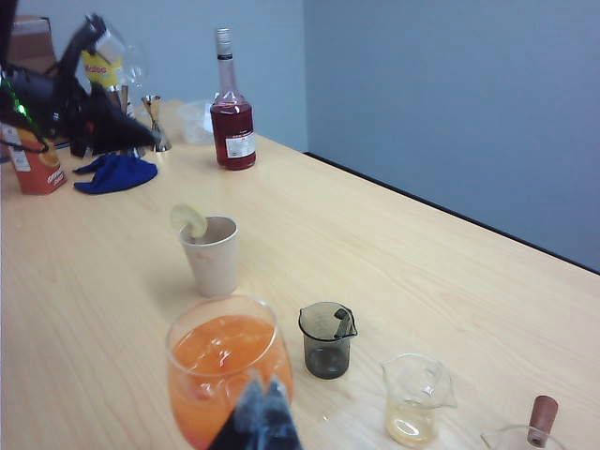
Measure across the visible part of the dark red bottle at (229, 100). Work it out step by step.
Real size ≈ 28.1 cm
Edges: (220, 28), (238, 168)
Apparent size = √((238 - 220)² + (168 - 28)²) = 141 px
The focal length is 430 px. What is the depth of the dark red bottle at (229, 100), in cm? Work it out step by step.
Depth = focal length · real size / apparent size = 430 · 28.1 / 141 = 85.7 cm
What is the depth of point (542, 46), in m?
1.381
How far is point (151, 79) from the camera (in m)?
1.906
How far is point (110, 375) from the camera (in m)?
0.477
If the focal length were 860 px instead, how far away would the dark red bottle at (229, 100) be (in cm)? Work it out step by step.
Depth = focal length · real size / apparent size = 860 · 28.1 / 141 = 171.4 cm
